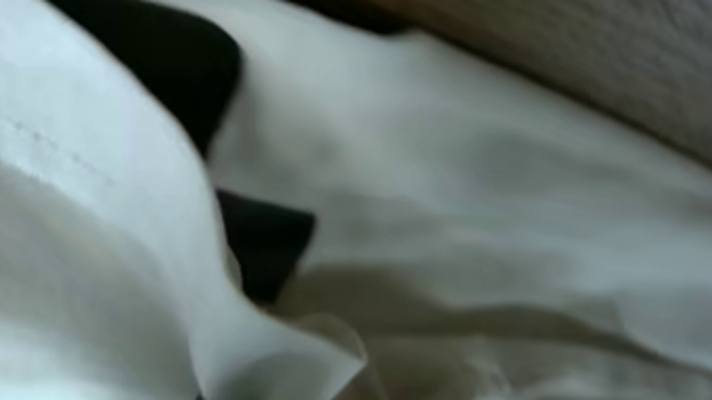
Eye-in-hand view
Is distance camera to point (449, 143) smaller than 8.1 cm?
no
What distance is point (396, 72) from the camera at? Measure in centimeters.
10.0 cm
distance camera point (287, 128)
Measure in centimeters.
10.6 cm
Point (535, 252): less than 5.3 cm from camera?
no
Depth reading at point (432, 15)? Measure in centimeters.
10.0 cm
